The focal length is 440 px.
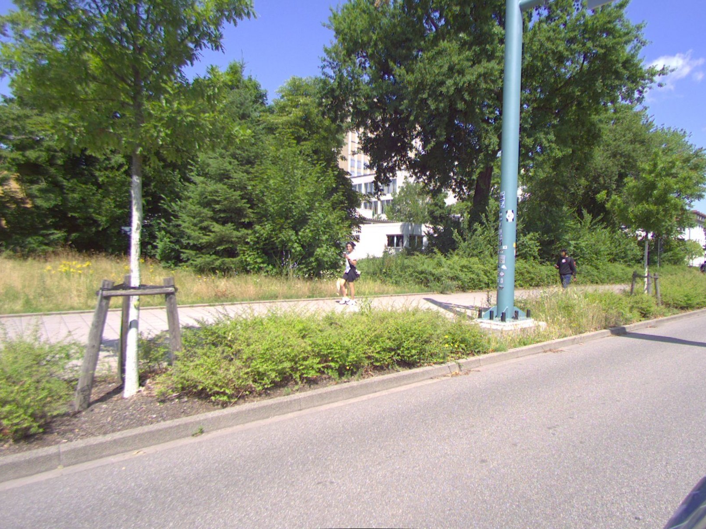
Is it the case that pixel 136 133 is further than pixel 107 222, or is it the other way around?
pixel 107 222

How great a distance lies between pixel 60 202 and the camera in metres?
17.3

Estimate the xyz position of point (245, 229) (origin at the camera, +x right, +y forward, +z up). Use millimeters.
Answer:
(-3804, 15759, 1198)

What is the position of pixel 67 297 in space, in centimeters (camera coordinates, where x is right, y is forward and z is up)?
(-598, 939, -67)

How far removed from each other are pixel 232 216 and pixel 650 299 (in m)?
13.2

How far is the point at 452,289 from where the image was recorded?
15.8 m

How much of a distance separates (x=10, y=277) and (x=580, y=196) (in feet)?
98.5

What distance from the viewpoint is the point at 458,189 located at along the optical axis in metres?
26.4

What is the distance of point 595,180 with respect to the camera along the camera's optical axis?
27.1 meters

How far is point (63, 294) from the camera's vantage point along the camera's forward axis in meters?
9.39

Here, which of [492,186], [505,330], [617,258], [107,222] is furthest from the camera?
[492,186]

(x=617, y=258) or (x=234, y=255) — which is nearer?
(x=234, y=255)

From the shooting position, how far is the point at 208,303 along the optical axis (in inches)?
408

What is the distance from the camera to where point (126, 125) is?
410cm

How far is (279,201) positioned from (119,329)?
936 centimetres

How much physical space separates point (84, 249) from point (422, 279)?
50.3 feet

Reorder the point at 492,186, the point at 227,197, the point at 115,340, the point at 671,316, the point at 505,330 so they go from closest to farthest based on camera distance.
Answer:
1. the point at 115,340
2. the point at 505,330
3. the point at 671,316
4. the point at 227,197
5. the point at 492,186

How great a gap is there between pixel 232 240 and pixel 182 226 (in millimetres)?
1860

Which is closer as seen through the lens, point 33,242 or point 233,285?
point 233,285

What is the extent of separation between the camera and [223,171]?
613 inches

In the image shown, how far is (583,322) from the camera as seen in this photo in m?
8.92

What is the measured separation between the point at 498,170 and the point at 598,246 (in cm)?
3032

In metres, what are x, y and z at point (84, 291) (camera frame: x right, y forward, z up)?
(-6.04, 10.07, -0.57)
